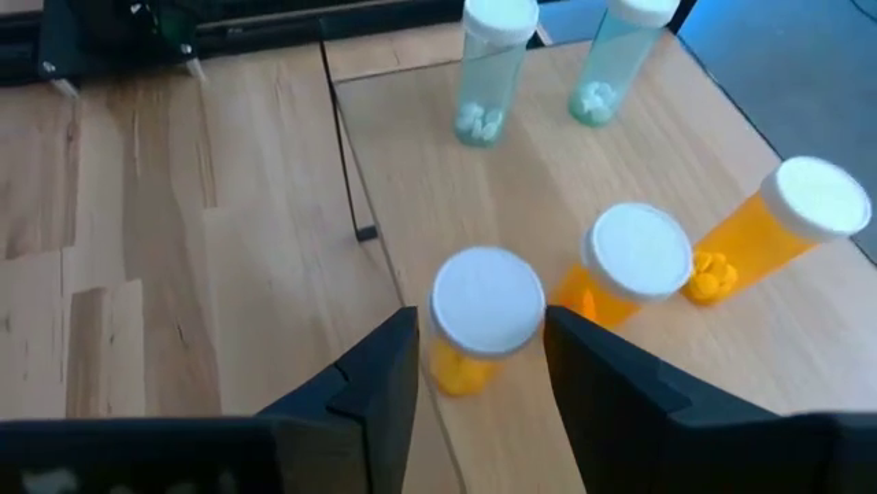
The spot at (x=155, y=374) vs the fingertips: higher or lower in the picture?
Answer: The spot at (x=155, y=374) is lower in the picture.
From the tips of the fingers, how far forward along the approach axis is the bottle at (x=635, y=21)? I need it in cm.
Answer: The bottle at (x=635, y=21) is 9.2 centimeters ahead.
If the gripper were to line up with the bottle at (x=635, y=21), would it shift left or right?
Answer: I'm going with right.
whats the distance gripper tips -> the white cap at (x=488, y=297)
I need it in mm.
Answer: 10 millimeters away.
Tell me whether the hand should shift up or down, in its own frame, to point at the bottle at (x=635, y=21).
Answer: Shift up.
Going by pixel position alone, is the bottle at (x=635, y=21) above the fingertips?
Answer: Yes.
